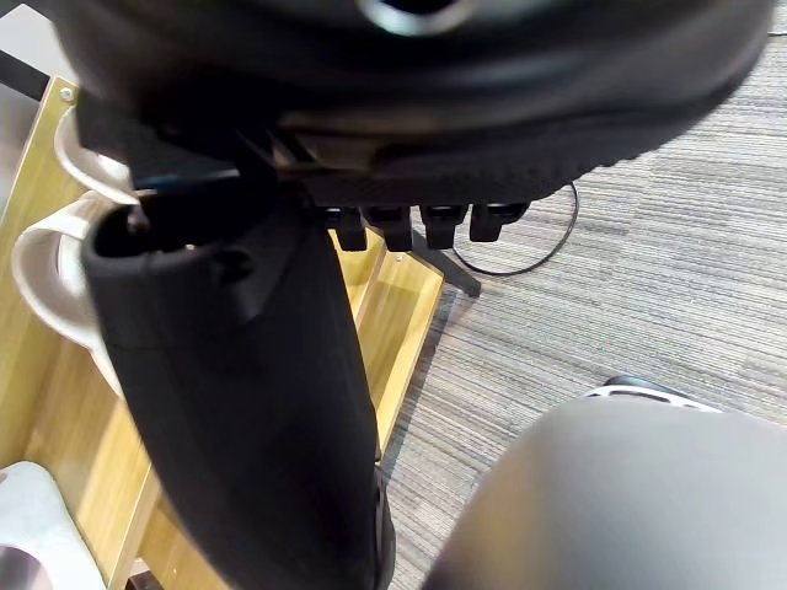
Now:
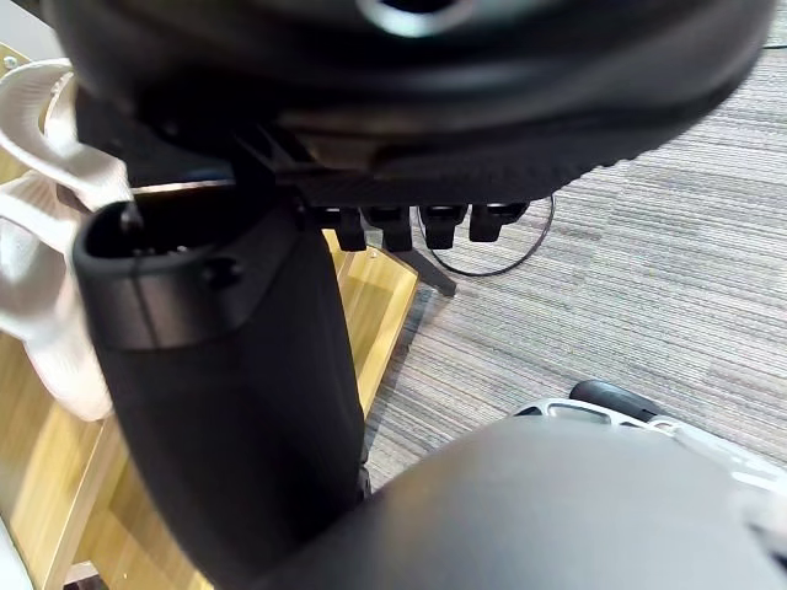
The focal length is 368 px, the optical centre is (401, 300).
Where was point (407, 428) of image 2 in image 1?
[437, 427]
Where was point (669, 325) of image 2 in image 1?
[701, 318]
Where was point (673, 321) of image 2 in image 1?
[705, 314]
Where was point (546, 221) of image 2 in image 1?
[570, 218]
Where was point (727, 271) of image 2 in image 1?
[760, 261]
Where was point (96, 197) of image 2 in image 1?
hidden
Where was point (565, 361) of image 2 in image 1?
[594, 358]
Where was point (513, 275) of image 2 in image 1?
[538, 273]
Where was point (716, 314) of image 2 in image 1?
[750, 305]
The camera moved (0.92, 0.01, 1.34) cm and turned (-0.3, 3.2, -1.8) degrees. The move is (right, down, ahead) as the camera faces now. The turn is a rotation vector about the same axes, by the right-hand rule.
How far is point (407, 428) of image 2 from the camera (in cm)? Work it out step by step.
Match in image 1: (437, 427)
Lens distortion: small
Corrected for the turn = (437, 427) rotated by (0.3, -3.2, 1.8) degrees = (412, 425)
Parallax in x = 412 - 407 = 5 px, too small to triangulate
Estimated depth ≈ 61.0 cm
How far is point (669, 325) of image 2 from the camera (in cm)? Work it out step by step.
Match in image 1: (701, 318)
Lens distortion: small
Corrected for the turn = (701, 318) rotated by (0.3, -3.2, 1.8) degrees = (668, 324)
Parallax in x = 668 - 669 = -1 px, too small to triangulate
Estimated depth ≈ 48.7 cm
